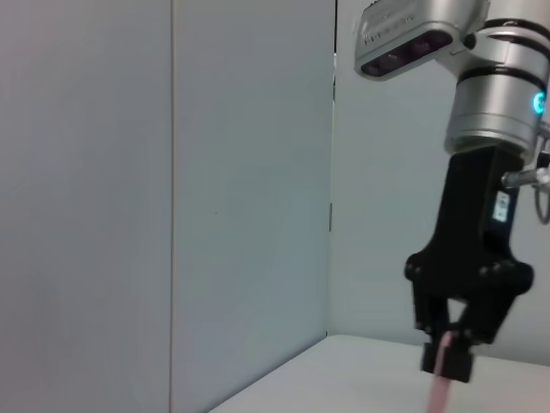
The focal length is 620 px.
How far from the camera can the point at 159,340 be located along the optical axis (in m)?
0.593

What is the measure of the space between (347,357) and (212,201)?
0.334 metres

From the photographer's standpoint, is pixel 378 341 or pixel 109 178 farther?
pixel 378 341

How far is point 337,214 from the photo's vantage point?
96.7 centimetres

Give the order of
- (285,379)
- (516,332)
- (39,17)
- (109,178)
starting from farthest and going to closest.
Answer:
(516,332) → (285,379) → (109,178) → (39,17)

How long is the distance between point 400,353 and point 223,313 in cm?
31.3

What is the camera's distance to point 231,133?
693 millimetres

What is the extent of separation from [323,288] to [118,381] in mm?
465

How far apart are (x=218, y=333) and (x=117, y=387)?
16.2 cm

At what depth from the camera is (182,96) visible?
1.994ft

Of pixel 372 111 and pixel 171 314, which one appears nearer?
pixel 171 314

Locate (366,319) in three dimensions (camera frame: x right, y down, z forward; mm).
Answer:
(141, 175, 958)

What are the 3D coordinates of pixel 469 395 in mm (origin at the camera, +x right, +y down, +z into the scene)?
(227, 221, 725)

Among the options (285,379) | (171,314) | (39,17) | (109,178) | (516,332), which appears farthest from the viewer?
(516,332)

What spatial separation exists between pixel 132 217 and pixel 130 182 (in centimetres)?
3.1

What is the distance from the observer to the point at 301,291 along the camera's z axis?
2.893 ft

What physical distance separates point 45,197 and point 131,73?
0.141 metres

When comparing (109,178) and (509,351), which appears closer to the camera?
(109,178)

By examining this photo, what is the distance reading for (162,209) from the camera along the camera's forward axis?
0.588 m

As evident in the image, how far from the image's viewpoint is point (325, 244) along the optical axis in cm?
95.8

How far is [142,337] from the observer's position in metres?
0.571

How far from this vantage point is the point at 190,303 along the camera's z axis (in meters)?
0.636

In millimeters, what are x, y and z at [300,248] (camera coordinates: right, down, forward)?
(35, 60, 872)
